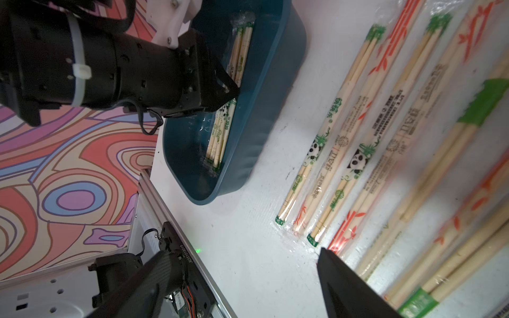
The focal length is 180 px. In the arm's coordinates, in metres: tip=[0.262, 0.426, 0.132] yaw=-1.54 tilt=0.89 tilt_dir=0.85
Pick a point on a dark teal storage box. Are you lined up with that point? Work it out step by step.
Dark teal storage box: pixel (278, 40)
Spot straight below the gripper: (324, 222)
Offset right in the image ≈ -0.010 m
Offset up in the image ≈ 0.152 m
Image right, in the arm's axes = (cos(yaw), sin(yaw)) = (cos(-1.54), sin(-1.54)) = (0.031, -1.000)
Image up, in the arm's axes = (-sin(yaw), cos(yaw)) = (1.000, 0.031)
Move = offset right · image right + offset up · image up = -0.010 · (0.031, -1.000) + 0.152 · (1.000, 0.031) = (0.152, 0.015) m
Goal = tip + move = (0.262, 0.426) + (0.152, 0.015) = (0.414, 0.441) m
Length of the move = √(0.152² + 0.015²) = 0.153 m
Lined up (within 0.02 m)? 0.153 ≥ 0.02, so no
